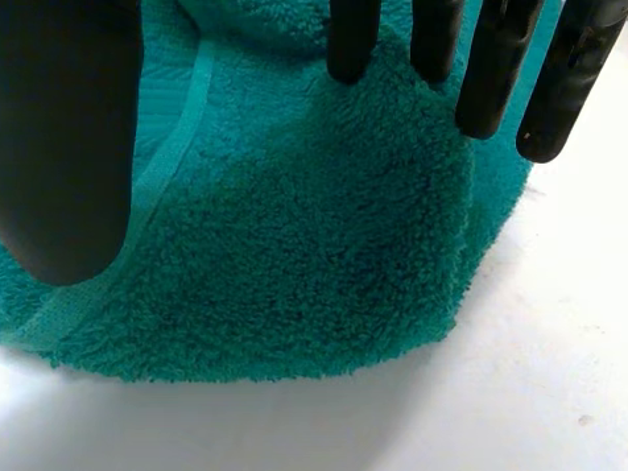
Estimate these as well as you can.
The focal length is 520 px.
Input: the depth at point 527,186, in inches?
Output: ~9.9 inches
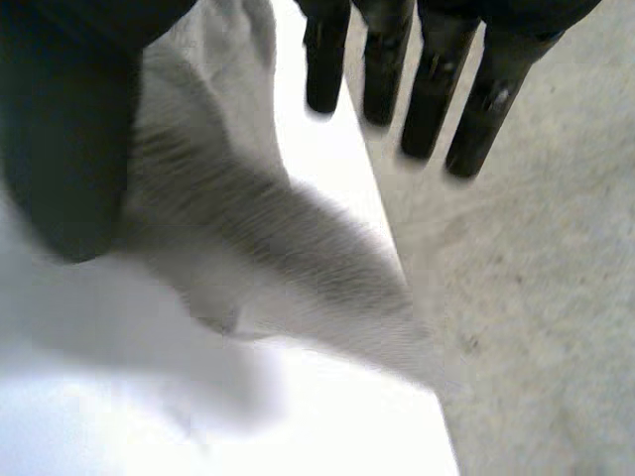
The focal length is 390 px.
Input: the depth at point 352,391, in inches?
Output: ~12.9 inches
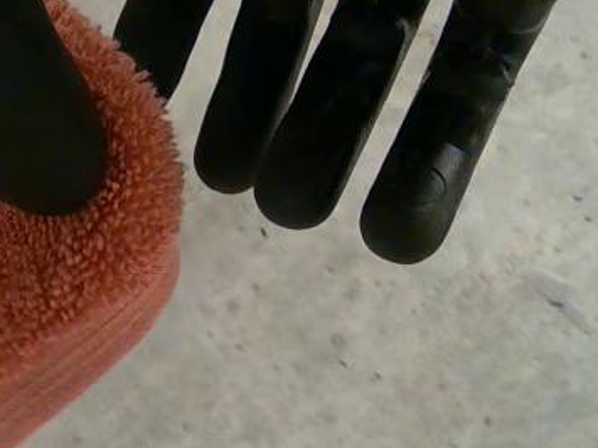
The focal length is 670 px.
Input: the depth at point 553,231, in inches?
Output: ~25.3 inches
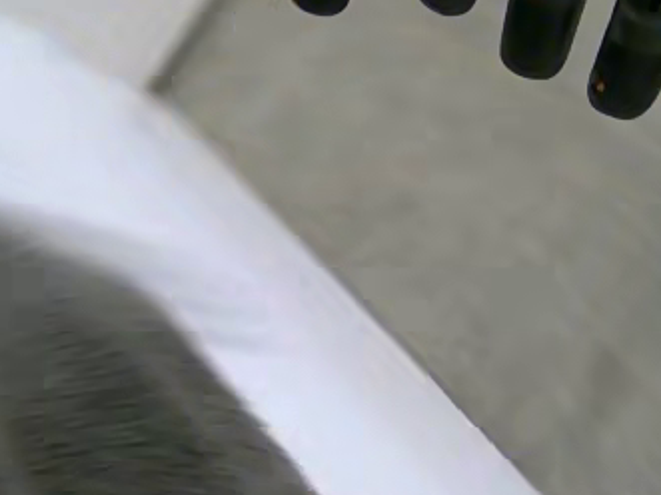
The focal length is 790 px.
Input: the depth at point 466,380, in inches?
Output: ~27.1 inches
